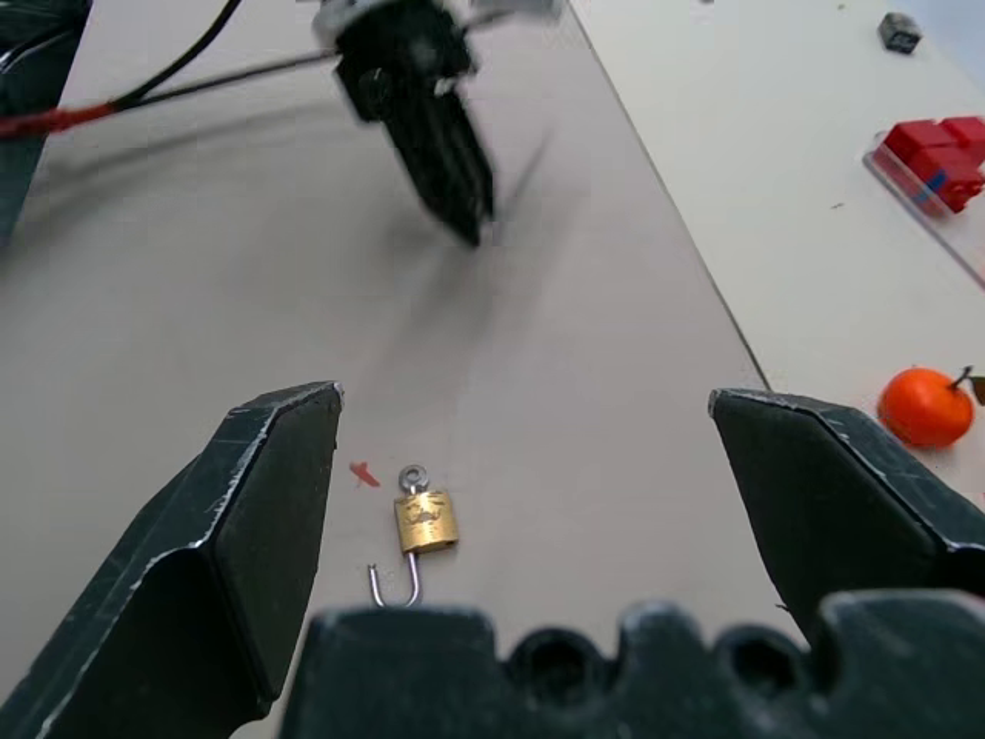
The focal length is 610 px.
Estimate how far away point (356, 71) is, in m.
0.269
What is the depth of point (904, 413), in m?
0.304
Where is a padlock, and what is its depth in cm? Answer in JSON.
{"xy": [425, 514], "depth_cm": 24.9}
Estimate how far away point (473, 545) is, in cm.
25.1
